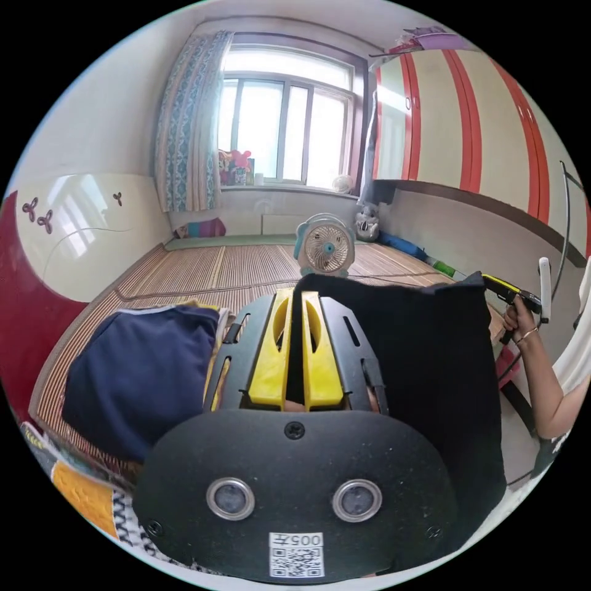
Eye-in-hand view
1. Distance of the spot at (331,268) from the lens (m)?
I'd estimate 0.92 metres.
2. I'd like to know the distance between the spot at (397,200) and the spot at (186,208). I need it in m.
The distance is about 2.43 metres.
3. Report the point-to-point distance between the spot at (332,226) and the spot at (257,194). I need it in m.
Roughly 1.20 metres in a straight line.
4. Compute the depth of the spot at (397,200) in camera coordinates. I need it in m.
It's roughly 1.77 metres from the lens.
